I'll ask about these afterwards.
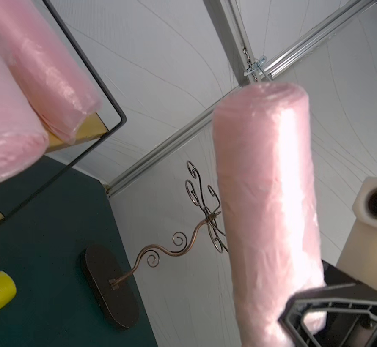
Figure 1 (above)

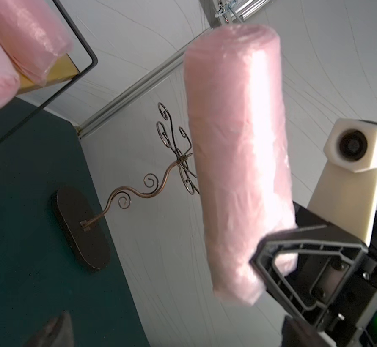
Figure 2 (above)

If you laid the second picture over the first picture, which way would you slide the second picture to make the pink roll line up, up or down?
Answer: Down.
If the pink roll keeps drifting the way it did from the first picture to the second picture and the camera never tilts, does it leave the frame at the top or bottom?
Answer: Top.
